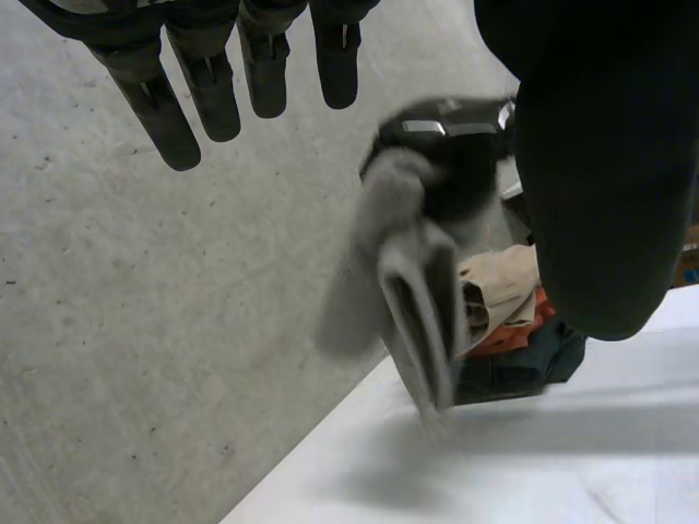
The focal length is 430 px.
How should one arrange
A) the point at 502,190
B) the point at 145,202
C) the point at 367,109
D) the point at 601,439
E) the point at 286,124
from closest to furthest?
the point at 601,439, the point at 145,202, the point at 286,124, the point at 367,109, the point at 502,190

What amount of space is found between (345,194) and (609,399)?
0.721 meters

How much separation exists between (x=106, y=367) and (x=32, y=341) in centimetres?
9.3

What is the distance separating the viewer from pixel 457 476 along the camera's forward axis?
0.460 metres

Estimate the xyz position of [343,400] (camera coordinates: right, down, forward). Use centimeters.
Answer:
(-1.4, 26.6, 84.6)

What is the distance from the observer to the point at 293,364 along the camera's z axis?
0.794 m

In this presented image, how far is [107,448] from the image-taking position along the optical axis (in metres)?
0.553

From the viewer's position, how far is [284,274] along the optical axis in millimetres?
839

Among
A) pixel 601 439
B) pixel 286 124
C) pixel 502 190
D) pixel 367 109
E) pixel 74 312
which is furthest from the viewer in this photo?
pixel 502 190

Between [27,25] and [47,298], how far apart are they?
0.417 m

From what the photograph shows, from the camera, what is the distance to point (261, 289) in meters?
0.791

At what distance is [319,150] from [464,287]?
59.7cm

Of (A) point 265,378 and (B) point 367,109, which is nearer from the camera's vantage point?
(A) point 265,378

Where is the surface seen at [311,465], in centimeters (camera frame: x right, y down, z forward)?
(-5.8, 30.2, 64.4)

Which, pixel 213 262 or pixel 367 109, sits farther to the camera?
pixel 367 109

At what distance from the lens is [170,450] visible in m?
0.605

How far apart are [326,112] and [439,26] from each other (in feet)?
3.345

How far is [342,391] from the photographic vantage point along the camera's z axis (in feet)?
2.811

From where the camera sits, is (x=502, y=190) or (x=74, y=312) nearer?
(x=74, y=312)

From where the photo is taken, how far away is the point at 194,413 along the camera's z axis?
2.113 ft

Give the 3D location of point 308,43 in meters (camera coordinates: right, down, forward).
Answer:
(-0.109, -0.577, 1.103)

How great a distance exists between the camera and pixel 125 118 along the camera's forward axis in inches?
27.50

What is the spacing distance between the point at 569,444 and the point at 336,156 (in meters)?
0.815
